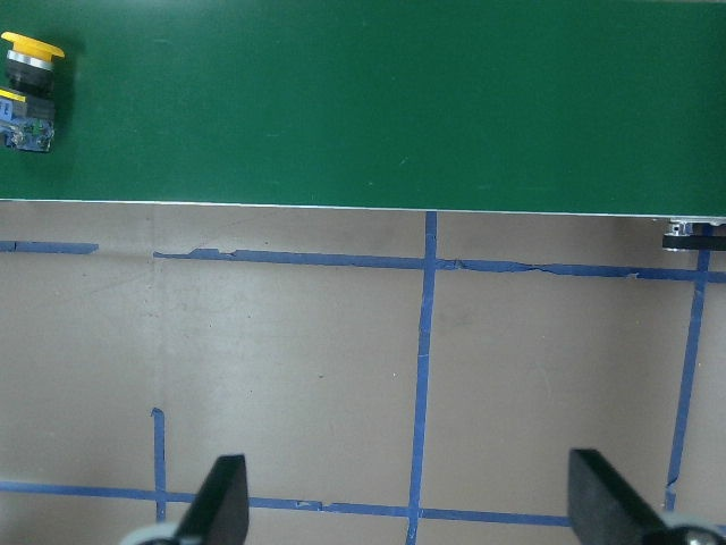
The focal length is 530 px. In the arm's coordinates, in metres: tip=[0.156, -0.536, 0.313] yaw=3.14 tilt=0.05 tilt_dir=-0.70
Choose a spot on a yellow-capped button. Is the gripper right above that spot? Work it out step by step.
Yellow-capped button: at (26, 45)
Spot straight below the gripper: (394, 312)
Error right in the image ≈ -0.251 m
Error up in the image ≈ 0.206 m
Image right, in the arm's axes = (cos(yaw), sin(yaw)) = (cos(3.14), sin(3.14)) = (-1.000, 0.002)
Image up, in the arm's axes = (-sin(yaw), cos(yaw)) = (-0.002, -1.000)
Move = error right * image right + error up * image up = -0.251 * (-1.000, 0.002) + 0.206 * (-0.002, -1.000) = (0.251, -0.207) m
New position = tip + move = (0.156, -0.536) + (0.251, -0.207) = (0.407, -0.743) m
Length of the move = sqrt(0.251^2 + (-0.207)^2) = 0.325 m
Lined up (within 0.02 m)? 0.325 >= 0.02, so no
